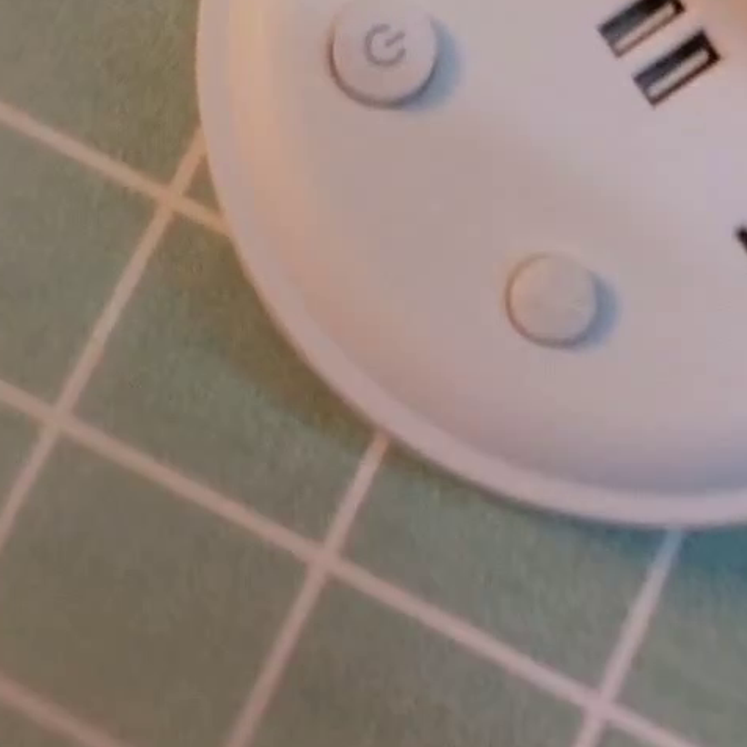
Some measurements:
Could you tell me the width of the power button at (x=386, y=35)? 1.5 cm
